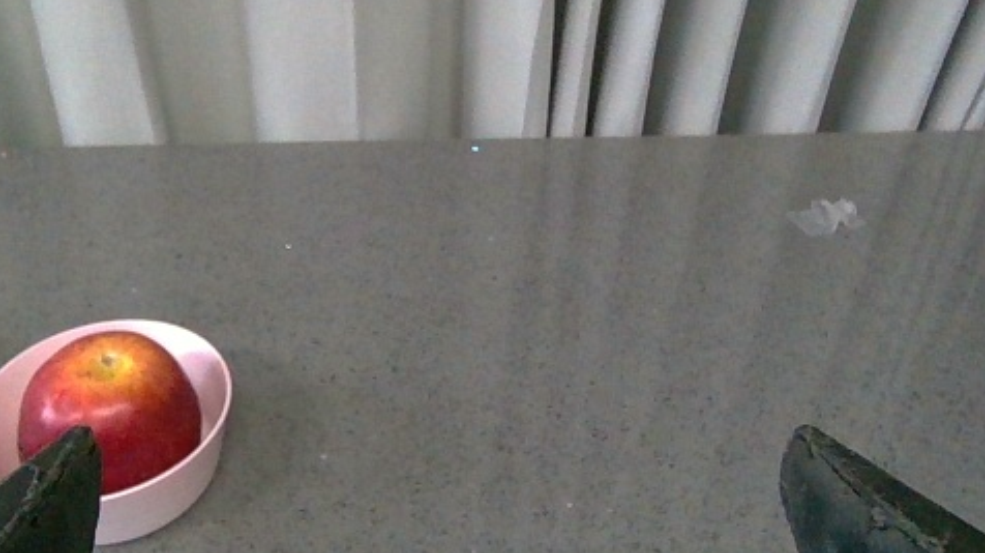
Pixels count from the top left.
wrist-cam fingertip alignment to the bowl at (135, 512): Left 11.1 centimetres; down 19.9 centimetres
the apple at (116, 384) left or right of hand: Left
gripper approach offset of the bowl at (135, 512): 17.6 centimetres
forward end effector travel left to the apple at (116, 384): 20.1 centimetres
